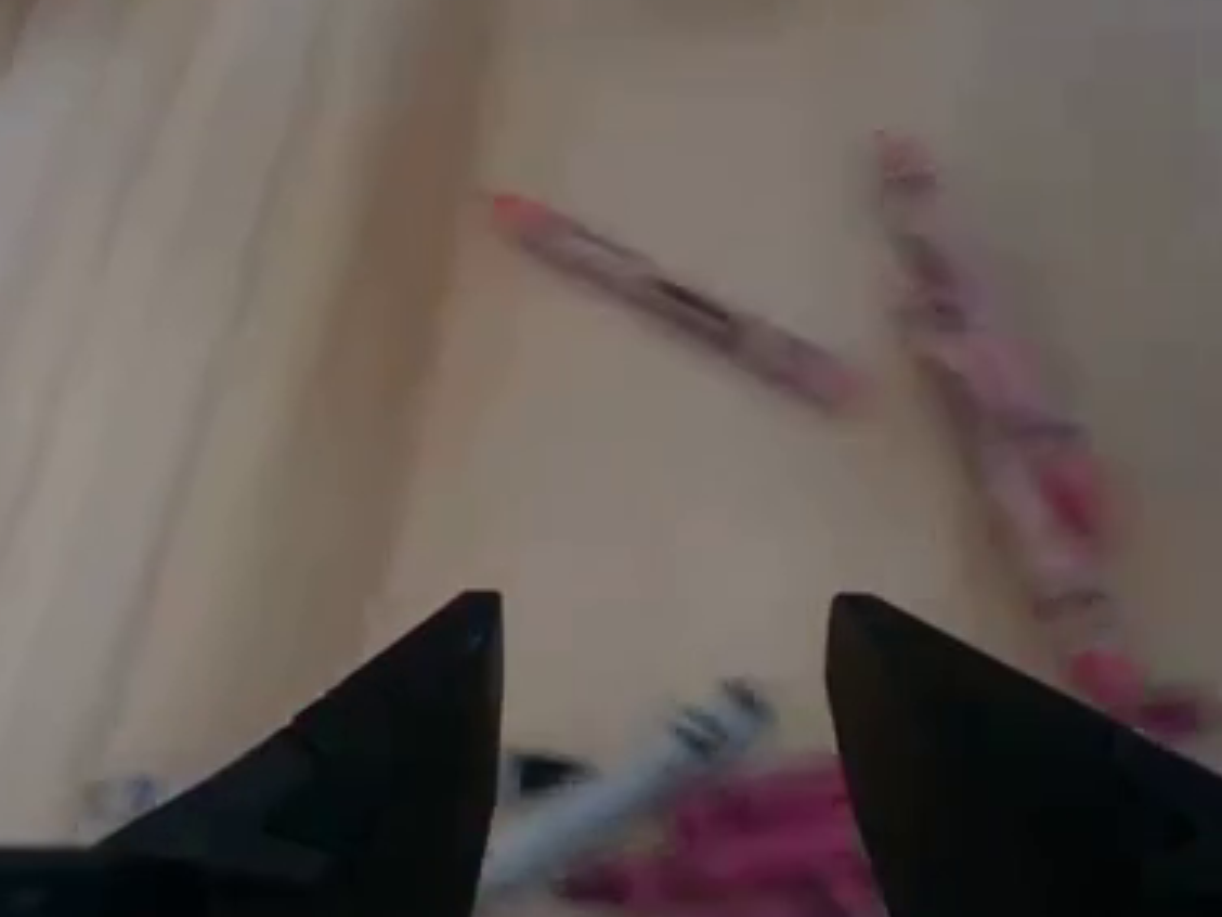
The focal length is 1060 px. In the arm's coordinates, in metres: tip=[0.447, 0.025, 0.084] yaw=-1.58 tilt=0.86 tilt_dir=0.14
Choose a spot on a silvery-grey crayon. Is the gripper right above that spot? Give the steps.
Silvery-grey crayon: at (713, 730)
Where the gripper would land: (719, 793)
Gap right in the image ≈ 0.000 m
Gap up in the image ≈ 0.010 m
Image right, in the arm's axes = (cos(yaw), sin(yaw)) = (cos(-1.58), sin(-1.58)) = (-0.009, -1.000)
Image up, in the arm's axes = (-sin(yaw), cos(yaw)) = (1.000, -0.009)
Move = gap right * image right + gap up * image up = 0.000 * (-0.009, -1.000) + 0.010 * (1.000, -0.009) = (0.010, 0.000) m
New position = tip + move = (0.447, 0.025) + (0.010, 0.000) = (0.457, 0.025) m
Distance to move = sqrt(0.010^2 + 0.000^2) = 0.010 m
Lined up (within 0.02 m)? 0.010 < 0.02, so yes
